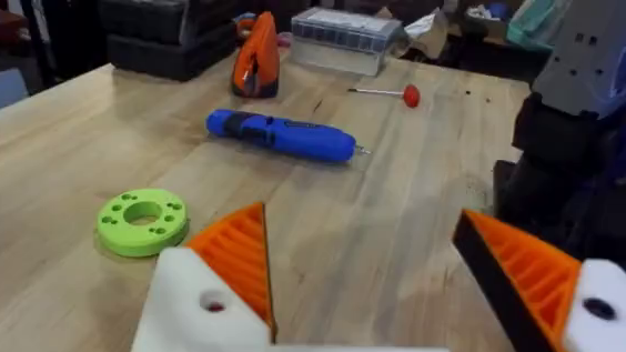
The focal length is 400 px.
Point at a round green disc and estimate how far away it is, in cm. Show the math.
Position in the image: (143, 225)
Edge pixels: (98, 229), (187, 216)
Size in the image = sqrt((187 - 98)^2 + (229 - 216)^2) = 90 px
True size: about 8.4 cm
Distance from the camera = focal length * true size / size in the image = 400 * 8.4 / 90 = 37.3 cm
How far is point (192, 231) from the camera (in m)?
0.420
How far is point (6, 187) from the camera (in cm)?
46.2
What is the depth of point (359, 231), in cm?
43.5
